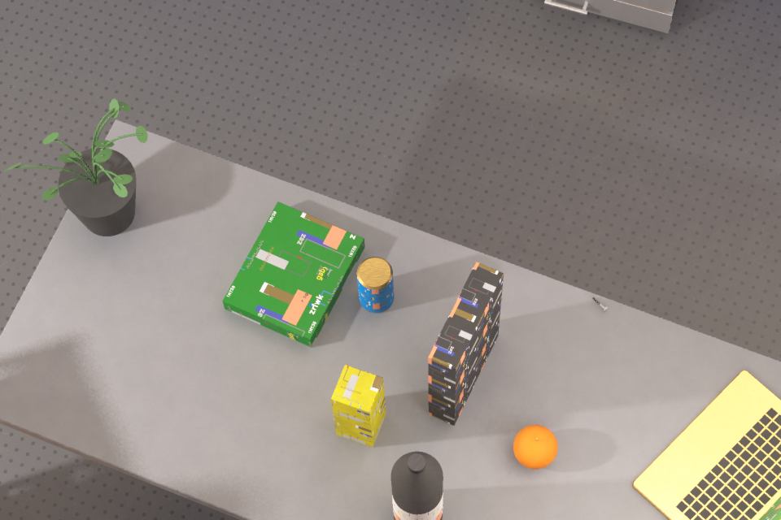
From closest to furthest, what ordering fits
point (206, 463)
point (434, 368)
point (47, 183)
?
point (434, 368) → point (206, 463) → point (47, 183)

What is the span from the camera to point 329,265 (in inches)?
134.46

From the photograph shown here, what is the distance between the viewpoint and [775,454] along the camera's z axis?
3.28m

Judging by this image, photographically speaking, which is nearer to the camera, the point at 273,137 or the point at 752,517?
the point at 752,517

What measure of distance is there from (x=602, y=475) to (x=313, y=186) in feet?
4.15

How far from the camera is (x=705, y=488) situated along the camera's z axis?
3254mm

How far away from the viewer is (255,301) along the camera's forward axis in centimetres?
338.9

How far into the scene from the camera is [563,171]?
426.3 cm

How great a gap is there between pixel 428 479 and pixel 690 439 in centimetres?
56.0

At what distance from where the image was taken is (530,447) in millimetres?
3231

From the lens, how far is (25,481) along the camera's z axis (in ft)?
13.07

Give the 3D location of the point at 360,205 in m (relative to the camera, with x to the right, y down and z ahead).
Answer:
(-0.069, -0.128, 4.239)

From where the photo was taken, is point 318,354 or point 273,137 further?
point 273,137

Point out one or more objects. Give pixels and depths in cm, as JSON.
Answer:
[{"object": "box", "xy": [464, 343], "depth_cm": 307.1}]

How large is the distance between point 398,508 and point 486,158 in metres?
1.36

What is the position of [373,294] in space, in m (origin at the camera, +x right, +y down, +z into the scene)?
(-0.031, 0.063, 3.331)

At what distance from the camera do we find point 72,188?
11.129 feet

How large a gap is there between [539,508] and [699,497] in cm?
28.5
